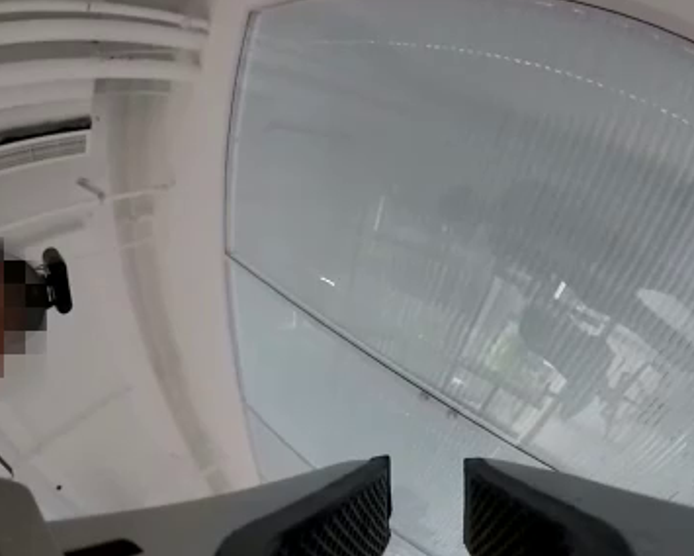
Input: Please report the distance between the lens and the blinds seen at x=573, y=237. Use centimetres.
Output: 44.0 cm.
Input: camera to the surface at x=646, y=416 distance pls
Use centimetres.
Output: 37.4 cm.
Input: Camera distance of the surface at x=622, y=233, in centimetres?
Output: 37.7 cm.
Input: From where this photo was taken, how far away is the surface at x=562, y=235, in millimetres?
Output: 454 mm.
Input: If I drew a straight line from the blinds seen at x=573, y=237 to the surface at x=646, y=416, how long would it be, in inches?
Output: 16.8 in.
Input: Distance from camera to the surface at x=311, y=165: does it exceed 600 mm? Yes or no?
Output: Yes.
